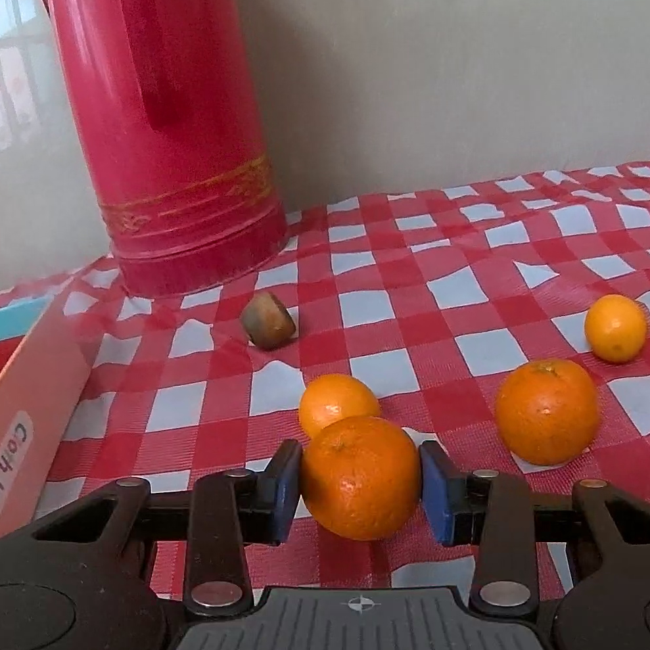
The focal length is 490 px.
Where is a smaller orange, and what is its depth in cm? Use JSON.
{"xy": [336, 403], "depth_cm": 18.9}
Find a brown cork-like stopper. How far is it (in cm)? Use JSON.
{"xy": [267, 321], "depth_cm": 26.1}
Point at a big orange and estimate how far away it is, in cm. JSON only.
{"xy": [546, 411], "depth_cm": 16.4}
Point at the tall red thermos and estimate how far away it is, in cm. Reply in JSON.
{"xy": [165, 96], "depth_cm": 27.0}
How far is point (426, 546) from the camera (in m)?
0.159
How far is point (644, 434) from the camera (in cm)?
17.7
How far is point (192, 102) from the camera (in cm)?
28.9
